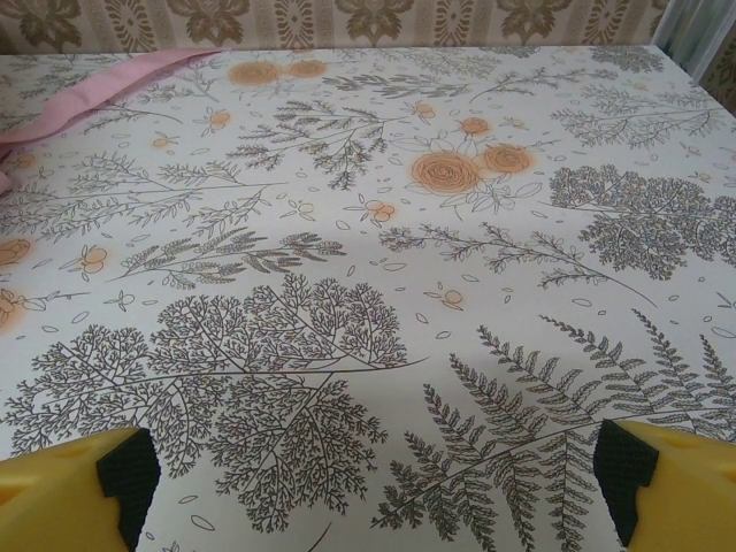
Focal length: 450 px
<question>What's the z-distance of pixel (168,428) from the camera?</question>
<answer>165 mm</answer>
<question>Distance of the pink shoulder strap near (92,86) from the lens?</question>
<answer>304 mm</answer>
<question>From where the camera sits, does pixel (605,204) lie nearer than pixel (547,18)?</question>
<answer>Yes</answer>
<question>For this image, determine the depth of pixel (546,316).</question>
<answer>200 mm</answer>
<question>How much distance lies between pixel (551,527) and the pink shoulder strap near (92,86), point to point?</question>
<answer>364 mm</answer>
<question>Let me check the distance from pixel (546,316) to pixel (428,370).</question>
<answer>61 mm</answer>
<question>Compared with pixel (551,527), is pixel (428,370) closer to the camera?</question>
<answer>No</answer>
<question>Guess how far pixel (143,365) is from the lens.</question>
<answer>182 mm</answer>
